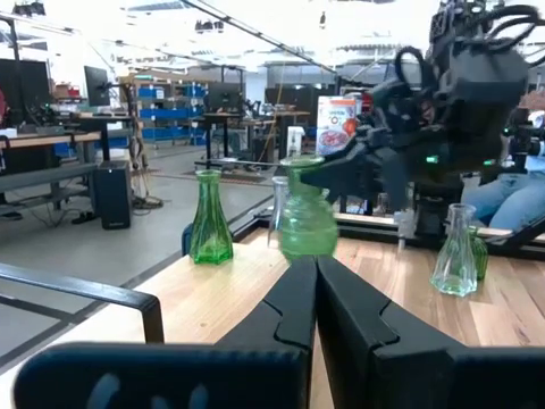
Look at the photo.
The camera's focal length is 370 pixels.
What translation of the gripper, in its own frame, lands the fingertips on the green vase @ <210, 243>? left by 4.7 inches, then down by 6.8 inches, then forward by 15.0 inches
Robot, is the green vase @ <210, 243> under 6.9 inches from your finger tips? nope
